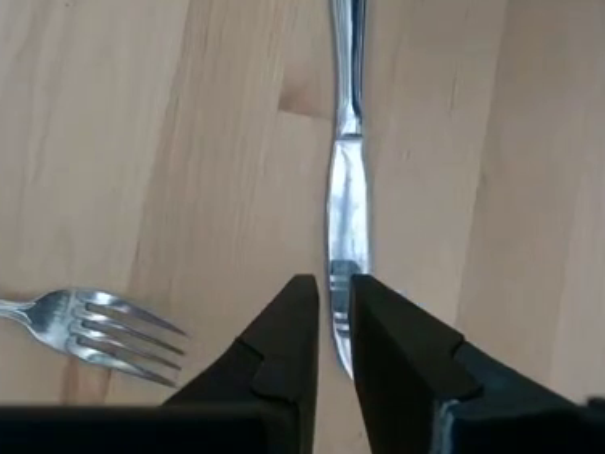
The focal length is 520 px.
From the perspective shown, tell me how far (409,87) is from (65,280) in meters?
0.169

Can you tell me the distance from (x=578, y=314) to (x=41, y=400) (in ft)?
0.768

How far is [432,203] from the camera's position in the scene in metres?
0.232

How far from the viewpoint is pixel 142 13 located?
8.62 inches

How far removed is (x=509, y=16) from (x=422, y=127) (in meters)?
0.068

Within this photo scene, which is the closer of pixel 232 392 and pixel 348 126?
pixel 232 392

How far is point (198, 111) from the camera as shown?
220 millimetres

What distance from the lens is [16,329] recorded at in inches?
8.14

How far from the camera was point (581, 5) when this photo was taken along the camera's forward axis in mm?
246

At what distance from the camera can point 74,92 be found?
0.702 ft

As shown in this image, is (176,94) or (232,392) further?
(176,94)

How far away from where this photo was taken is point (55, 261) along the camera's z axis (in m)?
0.210

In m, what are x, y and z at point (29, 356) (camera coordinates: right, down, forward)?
(-0.111, 0.053, 0.207)

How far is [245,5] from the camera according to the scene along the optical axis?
0.225 meters

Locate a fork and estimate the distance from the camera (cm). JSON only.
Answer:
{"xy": [94, 324], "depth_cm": 21.0}

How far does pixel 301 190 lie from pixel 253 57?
6.2cm

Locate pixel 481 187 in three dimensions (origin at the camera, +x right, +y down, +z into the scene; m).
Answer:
(0.080, -0.018, 0.235)
